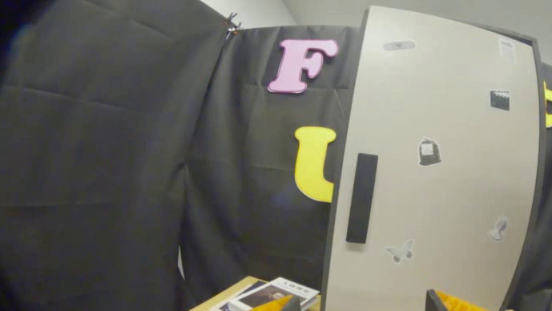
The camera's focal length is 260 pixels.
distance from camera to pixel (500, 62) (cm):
27.7
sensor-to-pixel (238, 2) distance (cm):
222.1
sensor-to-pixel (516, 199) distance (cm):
24.9
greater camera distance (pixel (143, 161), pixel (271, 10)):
pixel (271, 10)
